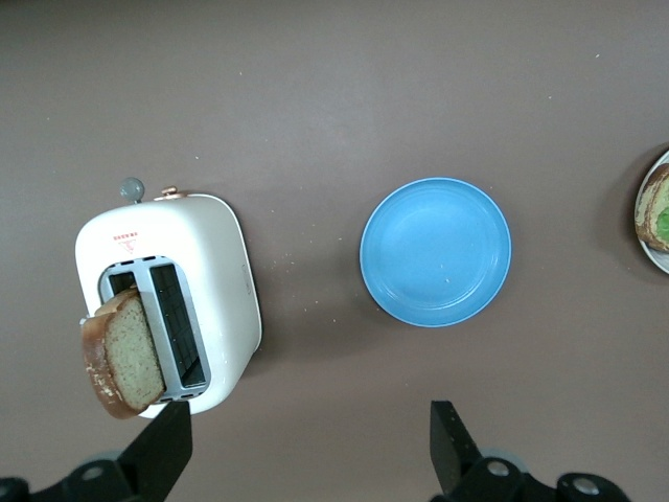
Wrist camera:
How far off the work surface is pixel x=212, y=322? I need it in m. About 0.162 m
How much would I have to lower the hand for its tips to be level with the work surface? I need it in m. About 0.394 m
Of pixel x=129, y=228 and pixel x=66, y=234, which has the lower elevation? Pixel x=66, y=234
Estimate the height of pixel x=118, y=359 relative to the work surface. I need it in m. About 0.215 m
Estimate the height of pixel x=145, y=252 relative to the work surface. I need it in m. About 0.164 m
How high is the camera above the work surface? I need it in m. About 0.545 m
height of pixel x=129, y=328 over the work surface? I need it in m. About 0.185 m
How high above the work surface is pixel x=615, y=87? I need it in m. About 0.000 m
